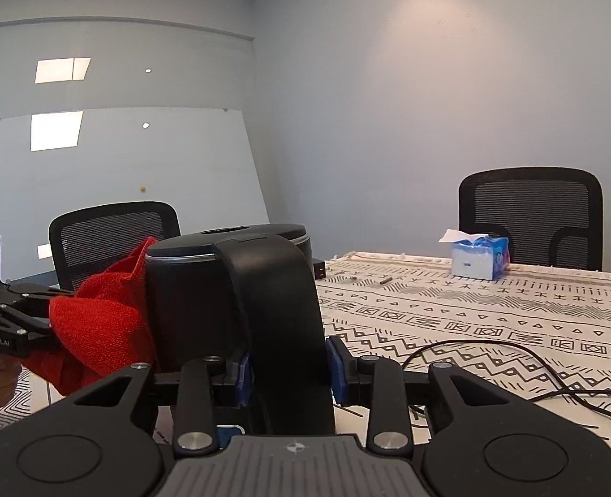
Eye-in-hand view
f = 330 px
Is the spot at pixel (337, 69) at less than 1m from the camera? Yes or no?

no

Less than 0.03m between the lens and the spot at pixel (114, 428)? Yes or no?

no

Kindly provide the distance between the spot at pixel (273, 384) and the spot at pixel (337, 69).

2.123m

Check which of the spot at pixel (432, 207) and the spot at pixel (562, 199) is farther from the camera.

the spot at pixel (432, 207)

